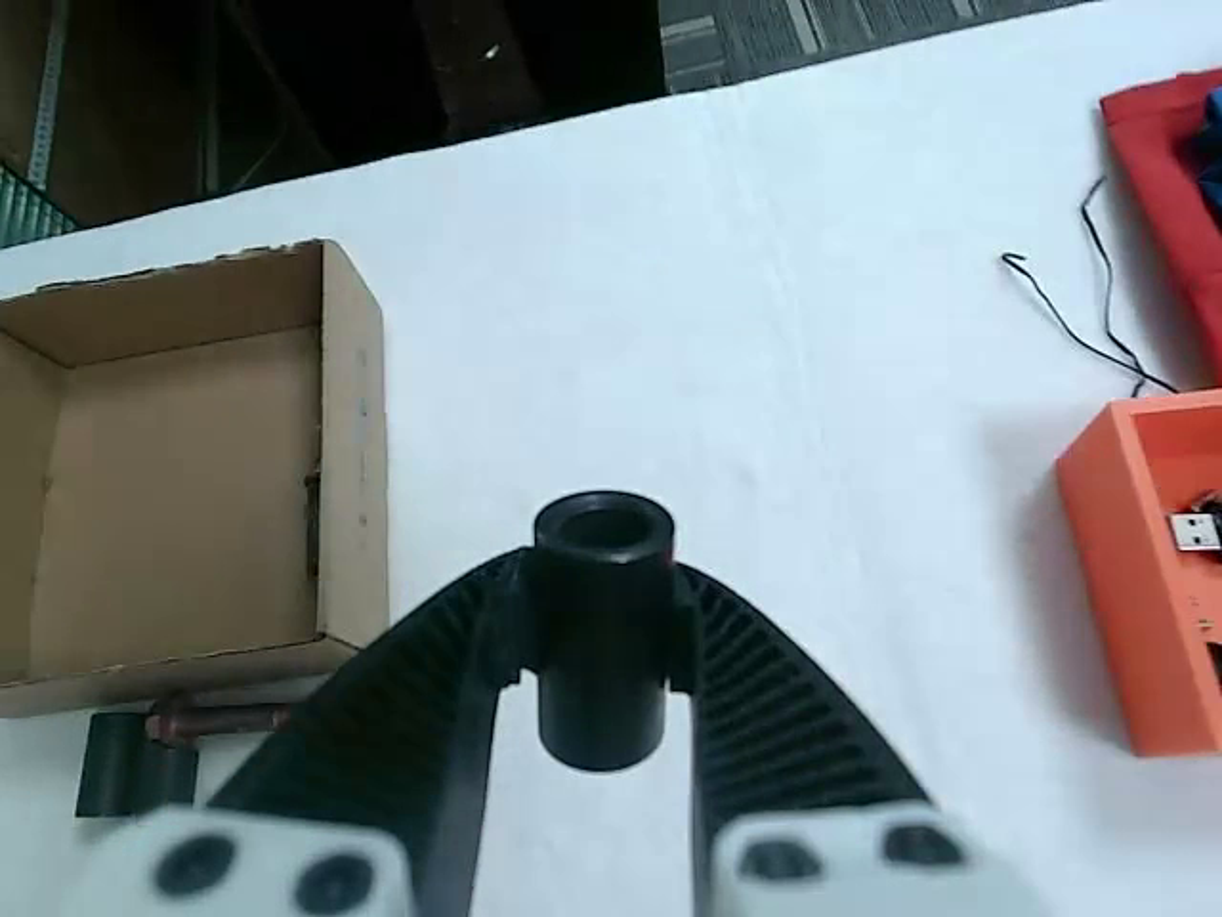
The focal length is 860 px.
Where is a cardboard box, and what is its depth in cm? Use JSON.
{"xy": [180, 400], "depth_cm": 36.4}
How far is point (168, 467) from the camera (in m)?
0.35
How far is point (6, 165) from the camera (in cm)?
101.6
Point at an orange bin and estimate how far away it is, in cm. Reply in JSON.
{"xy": [1138, 467], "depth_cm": 25.4}
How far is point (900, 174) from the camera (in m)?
0.36
